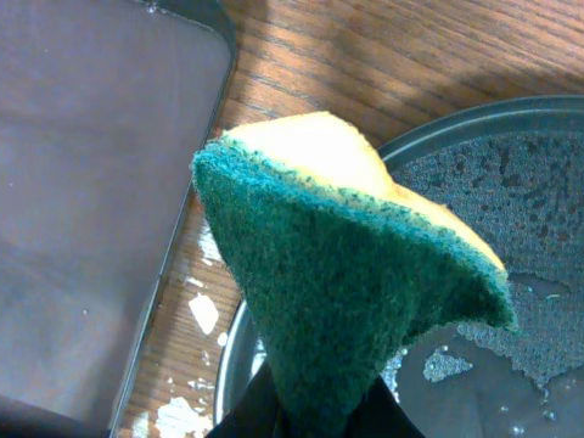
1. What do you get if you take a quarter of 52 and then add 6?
You get 19, because a quarter of 52 is 13 and 13 plus 6 is 19.
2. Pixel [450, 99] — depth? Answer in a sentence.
From the lens, pixel [450, 99] is about 207mm away.
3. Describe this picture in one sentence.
A close-up view looks down on a bent scouring sponge above a wet, dark round pan or dish, with a grey tray beside it on a wooden surface.
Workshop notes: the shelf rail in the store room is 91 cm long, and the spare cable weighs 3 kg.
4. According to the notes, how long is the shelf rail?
91 cm
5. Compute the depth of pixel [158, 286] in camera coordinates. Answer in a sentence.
Seen from the camera, pixel [158, 286] lies at a depth of 227mm.
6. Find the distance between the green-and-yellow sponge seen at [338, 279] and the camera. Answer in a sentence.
Relative to the camera, the green-and-yellow sponge seen at [338, 279] sits at a depth of 61mm.
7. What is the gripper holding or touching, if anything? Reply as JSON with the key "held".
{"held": "sponge"}
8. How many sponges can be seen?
Just one
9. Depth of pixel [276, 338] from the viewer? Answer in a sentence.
Pixel [276, 338] is at a depth of 67mm.
